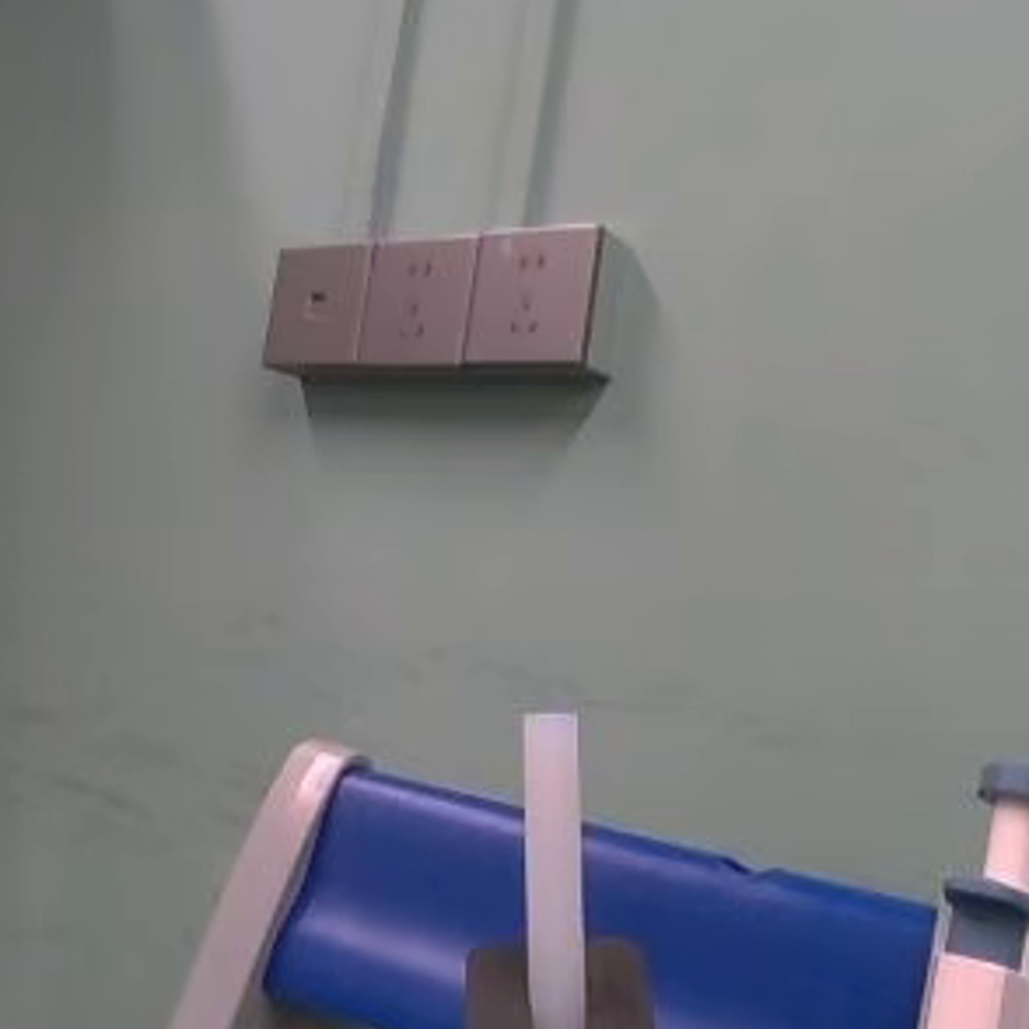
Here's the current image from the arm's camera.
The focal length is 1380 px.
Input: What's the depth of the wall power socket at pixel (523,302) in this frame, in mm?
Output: approximately 861 millimeters
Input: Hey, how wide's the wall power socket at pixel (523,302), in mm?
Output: approximately 93 millimeters
